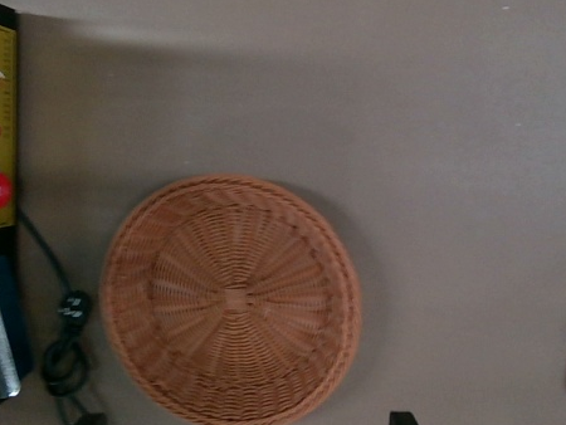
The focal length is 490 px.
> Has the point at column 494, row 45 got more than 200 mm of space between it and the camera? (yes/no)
yes
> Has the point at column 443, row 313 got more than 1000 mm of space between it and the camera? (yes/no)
no
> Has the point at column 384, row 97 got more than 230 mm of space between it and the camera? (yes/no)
yes
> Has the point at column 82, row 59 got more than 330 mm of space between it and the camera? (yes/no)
yes
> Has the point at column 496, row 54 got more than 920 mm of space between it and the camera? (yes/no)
no
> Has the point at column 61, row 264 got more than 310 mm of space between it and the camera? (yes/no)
yes
